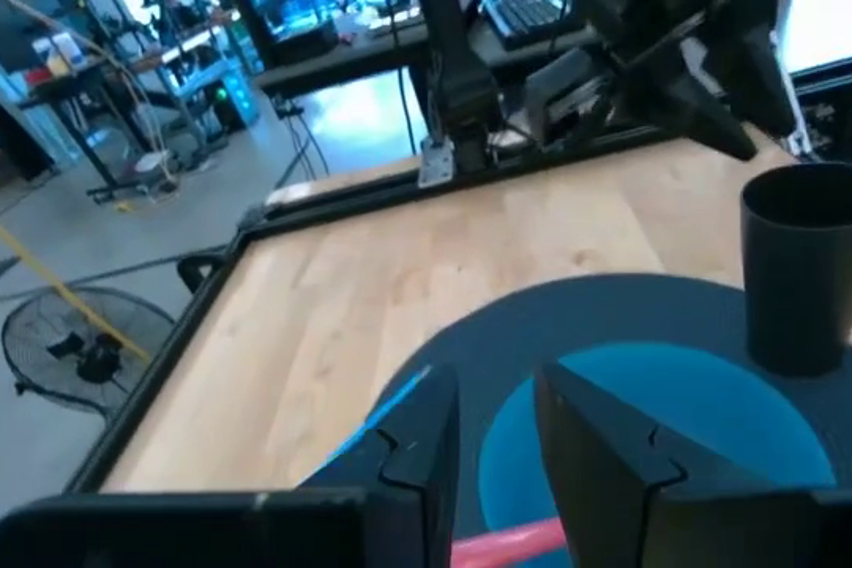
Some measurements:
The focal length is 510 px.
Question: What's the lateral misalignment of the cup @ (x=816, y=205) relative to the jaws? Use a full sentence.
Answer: With respect to the gripper tips, the lateral displacement of the cup @ (x=816, y=205) is 22.3 cm to the right.

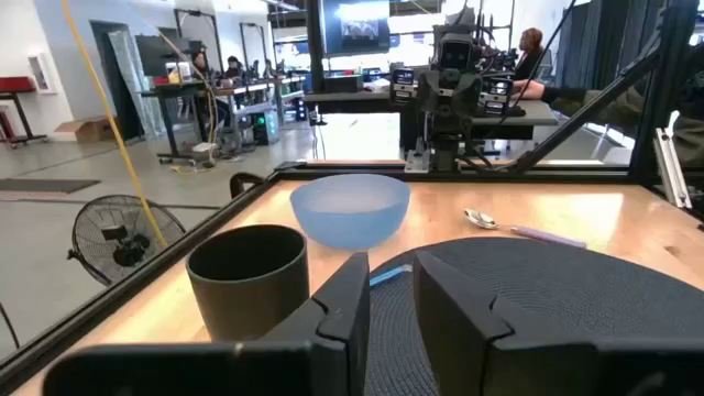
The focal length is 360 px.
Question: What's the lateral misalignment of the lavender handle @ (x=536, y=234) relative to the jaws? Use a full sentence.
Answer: With respect to the gripper tips, the lateral displacement of the lavender handle @ (x=536, y=234) is 23.7 cm to the right.

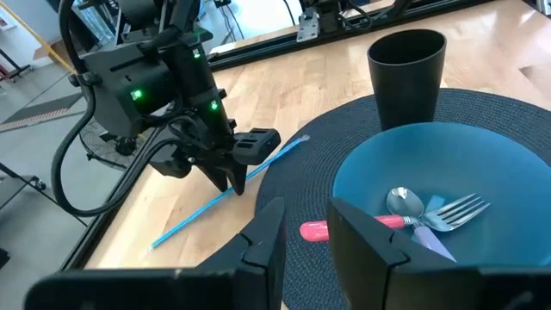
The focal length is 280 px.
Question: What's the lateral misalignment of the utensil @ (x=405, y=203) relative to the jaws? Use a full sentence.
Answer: With respect to the gripper tips, the lateral displacement of the utensil @ (x=405, y=203) is 11.8 cm to the right.

